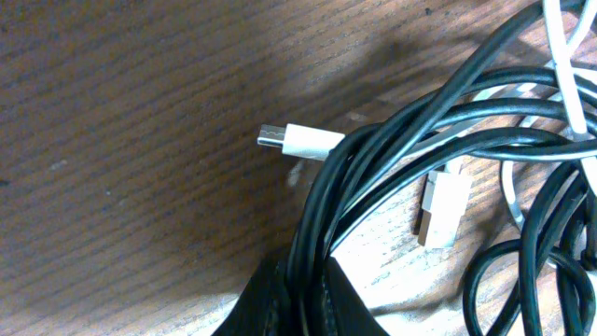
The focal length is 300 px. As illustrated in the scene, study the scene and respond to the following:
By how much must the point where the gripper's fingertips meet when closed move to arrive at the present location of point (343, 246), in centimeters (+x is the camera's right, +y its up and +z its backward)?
(1.5, 0.8, -0.5)

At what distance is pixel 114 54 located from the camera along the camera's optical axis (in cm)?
7.4

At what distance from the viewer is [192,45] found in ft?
0.253

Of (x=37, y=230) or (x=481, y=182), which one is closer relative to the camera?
(x=37, y=230)

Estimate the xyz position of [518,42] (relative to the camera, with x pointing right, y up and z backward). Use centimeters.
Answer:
(7.0, 4.1, -9.7)

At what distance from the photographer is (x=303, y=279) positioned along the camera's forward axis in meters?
0.076

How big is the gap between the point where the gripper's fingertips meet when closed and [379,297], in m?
0.035

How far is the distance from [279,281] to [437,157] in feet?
0.180

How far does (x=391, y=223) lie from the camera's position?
0.102m

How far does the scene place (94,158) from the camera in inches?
3.09

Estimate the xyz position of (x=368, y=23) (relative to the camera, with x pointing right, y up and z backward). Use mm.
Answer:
(19, 41, -85)

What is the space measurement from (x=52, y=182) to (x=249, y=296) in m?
0.060

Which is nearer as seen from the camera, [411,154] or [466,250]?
[411,154]

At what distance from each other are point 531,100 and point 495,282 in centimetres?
7.4

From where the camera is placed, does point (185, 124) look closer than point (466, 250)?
Yes

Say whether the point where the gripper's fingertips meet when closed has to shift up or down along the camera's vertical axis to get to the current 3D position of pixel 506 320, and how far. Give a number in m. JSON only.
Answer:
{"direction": "down", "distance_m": 0.021}

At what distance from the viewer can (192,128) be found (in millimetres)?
82

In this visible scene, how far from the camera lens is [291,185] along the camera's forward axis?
0.092 m

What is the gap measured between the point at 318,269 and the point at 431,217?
0.144 feet

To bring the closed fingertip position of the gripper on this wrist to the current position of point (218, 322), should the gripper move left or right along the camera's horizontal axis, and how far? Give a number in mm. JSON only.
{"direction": "left", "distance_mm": 26}

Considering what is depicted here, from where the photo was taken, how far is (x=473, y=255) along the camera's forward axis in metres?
0.113

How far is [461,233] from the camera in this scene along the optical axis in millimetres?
110

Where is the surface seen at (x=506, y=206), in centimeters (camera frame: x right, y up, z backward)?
(7.6, -1.4, -11.1)
